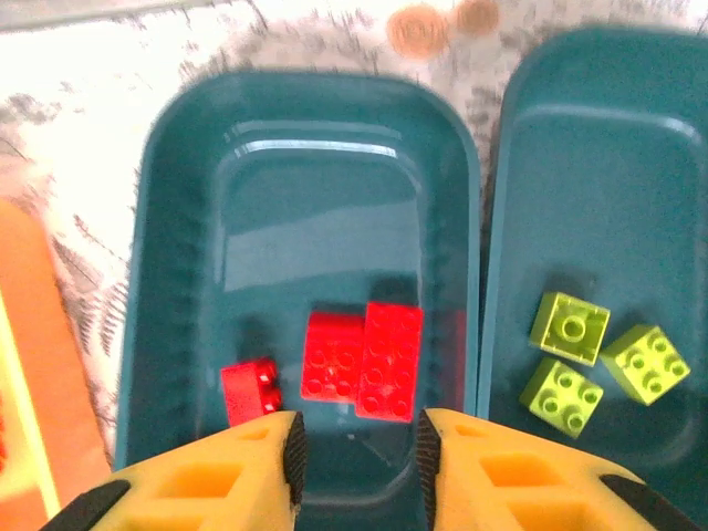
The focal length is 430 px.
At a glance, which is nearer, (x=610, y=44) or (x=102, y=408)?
(x=610, y=44)

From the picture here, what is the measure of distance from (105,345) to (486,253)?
0.759 feet

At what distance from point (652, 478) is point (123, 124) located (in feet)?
1.265

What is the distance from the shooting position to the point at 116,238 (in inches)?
10.64

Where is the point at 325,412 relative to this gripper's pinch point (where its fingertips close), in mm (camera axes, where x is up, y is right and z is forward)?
(-52, -20, 165)

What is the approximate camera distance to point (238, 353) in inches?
10.30

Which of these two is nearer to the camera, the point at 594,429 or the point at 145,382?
the point at 145,382

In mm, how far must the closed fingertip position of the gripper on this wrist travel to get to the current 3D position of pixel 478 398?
121

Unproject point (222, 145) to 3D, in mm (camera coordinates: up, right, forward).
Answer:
(73, -82, 261)

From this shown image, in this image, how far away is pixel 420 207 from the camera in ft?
0.878

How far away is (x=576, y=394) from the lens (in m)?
0.241

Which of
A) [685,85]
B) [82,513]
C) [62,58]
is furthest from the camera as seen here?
[62,58]

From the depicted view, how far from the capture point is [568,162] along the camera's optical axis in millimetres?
271

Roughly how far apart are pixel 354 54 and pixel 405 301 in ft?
0.535

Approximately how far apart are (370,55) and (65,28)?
0.674 feet

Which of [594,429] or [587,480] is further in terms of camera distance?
[594,429]

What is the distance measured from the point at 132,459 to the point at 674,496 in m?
0.276

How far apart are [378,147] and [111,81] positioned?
0.182 meters

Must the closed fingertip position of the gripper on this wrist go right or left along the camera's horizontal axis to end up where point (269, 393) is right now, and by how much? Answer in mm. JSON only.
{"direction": "left", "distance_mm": 50}

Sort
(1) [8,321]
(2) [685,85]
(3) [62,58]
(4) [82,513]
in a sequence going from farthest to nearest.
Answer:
(3) [62,58]
(2) [685,85]
(1) [8,321]
(4) [82,513]

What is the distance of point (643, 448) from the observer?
0.255 m

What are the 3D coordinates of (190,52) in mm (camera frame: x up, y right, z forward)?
(140, -109, 281)

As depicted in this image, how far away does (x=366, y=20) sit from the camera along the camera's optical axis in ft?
0.927

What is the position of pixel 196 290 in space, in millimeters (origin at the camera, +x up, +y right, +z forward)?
(-15, -98, 262)

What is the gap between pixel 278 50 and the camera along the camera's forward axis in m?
0.280

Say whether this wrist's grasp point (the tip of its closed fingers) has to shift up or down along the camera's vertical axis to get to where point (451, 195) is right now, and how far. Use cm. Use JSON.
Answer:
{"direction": "up", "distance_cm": 7.4}

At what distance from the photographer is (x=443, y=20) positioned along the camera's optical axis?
28.4cm
